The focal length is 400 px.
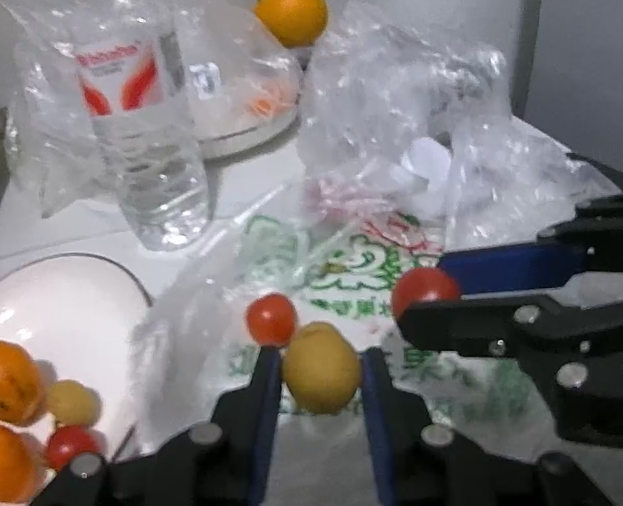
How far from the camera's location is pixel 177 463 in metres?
0.067

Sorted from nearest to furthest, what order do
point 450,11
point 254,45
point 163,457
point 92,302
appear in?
point 163,457 < point 92,302 < point 254,45 < point 450,11

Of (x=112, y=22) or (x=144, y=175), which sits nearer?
(x=112, y=22)

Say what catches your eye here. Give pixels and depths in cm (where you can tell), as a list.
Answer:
- single orange (292,12): 42.9 cm
- printed plastic bag (354,290): 23.9 cm
- water bottle (139,101)
- small yellow fruit (322,368): 11.0 cm
- covered white dish (250,127): 33.7 cm

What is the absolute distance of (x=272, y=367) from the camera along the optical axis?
110 mm

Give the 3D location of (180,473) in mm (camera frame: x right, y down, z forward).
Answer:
(-25, 41, 64)

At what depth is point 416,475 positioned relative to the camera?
0.070 meters

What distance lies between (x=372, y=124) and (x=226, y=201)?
0.136 m

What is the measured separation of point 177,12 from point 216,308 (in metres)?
0.260

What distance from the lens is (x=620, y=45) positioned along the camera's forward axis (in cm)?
36.6

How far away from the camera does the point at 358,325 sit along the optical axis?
0.720ft

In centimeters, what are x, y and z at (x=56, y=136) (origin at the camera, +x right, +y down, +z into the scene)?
(-20.4, -9.4, 26.1)

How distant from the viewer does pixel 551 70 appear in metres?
0.483

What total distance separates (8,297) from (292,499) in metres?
0.225

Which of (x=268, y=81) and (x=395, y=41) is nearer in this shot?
(x=395, y=41)

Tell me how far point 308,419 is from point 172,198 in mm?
167

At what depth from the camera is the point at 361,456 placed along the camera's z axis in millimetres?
164

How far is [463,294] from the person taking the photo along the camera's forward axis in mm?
150
